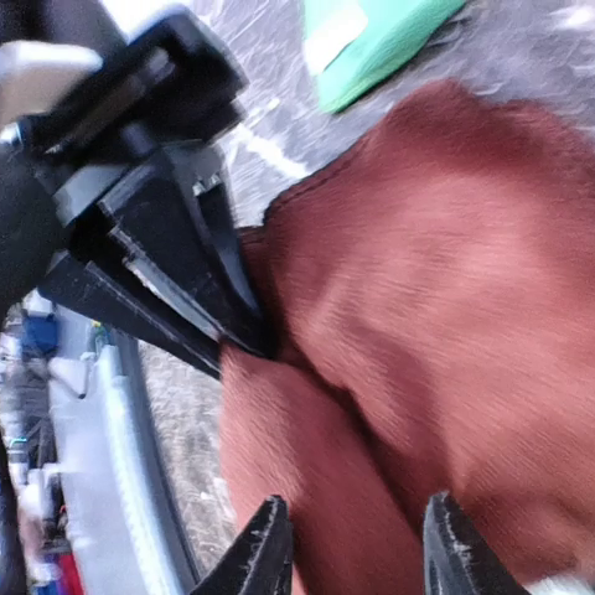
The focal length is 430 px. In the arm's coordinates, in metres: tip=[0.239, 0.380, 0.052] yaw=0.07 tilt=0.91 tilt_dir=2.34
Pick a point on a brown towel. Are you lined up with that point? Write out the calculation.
Brown towel: at (501, 343)
Going straight down, the gripper lands at: (398, 499)
Gap right in the image ≈ 0.026 m
Gap up in the image ≈ 0.042 m
Image right, in the arm's axes = (cos(yaw), sin(yaw)) = (cos(0.07), sin(0.07)) = (0.998, 0.070)
Image up, in the arm's axes = (-sin(yaw), cos(yaw)) = (-0.070, 0.998)
Move = gap right × image right + gap up × image up = 0.026 × (0.998, 0.070) + 0.042 × (-0.070, 0.998) = (0.023, 0.044) m
Goal = tip + move = (0.239, 0.380) + (0.023, 0.044) = (0.262, 0.424) m
Distance to move = √(0.023² + 0.044²) = 0.050 m
Lined up (within 0.02 m)? 0.050 ≥ 0.02, so no
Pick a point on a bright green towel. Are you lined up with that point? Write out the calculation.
Bright green towel: at (358, 40)
Going straight down, the gripper lands at: (398, 499)
Gap right in the image ≈ -0.027 m
Gap up in the image ≈ 0.185 m
Image right, in the arm's axes = (cos(yaw), sin(yaw)) = (cos(0.07), sin(0.07)) = (0.998, 0.070)
Image up, in the arm's axes = (-sin(yaw), cos(yaw)) = (-0.070, 0.998)
Move = gap right × image right + gap up × image up = -0.027 × (0.998, 0.070) + 0.185 × (-0.070, 0.998) = (-0.040, 0.183) m
Goal = tip + move = (0.239, 0.380) + (-0.040, 0.183) = (0.199, 0.563) m
Distance to move = √((-0.040)² + 0.183²) = 0.187 m
Lined up (within 0.02 m)? 0.187 ≥ 0.02, so no
